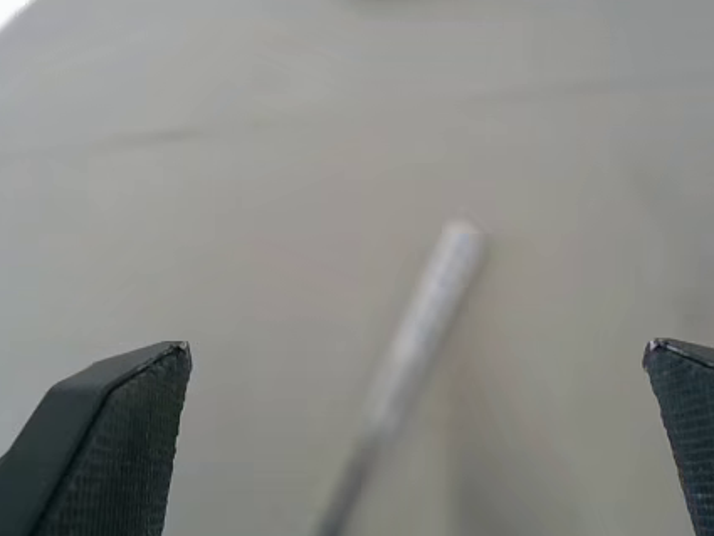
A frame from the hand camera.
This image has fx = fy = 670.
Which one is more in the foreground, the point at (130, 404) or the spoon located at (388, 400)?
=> point at (130, 404)
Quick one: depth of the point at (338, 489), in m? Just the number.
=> 0.159
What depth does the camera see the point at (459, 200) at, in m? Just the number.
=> 0.247
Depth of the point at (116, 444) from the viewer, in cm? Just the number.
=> 7.2
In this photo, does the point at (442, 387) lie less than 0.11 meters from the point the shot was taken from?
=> No.
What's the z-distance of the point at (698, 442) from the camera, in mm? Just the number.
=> 86
